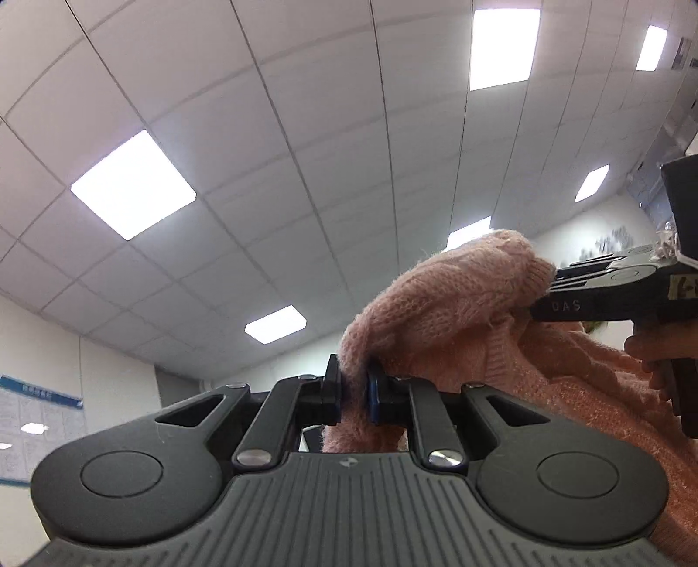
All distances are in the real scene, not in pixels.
need distance the spot at pixel (159, 352) to the spot at pixel (257, 309)
Round it. Reply in plain English.
Approximately 1.3 meters.
What depth does the camera see the spot at pixel (355, 220) at? Round it. Reply in plain English.
It's about 2.5 meters away.
Depth to the spot at pixel (377, 257), please. Round it. Reply in plain English.
Roughly 3.0 meters.
Estimate the distance that separates the spot at pixel (377, 257) and the spot at pixel (155, 214). Round it. Reply in plain English.
Close to 2.0 meters.
Estimate the distance that separates the spot at pixel (355, 220) and the spot at pixel (513, 145). Round it. Reply in plain English.
They're about 1.5 meters apart.
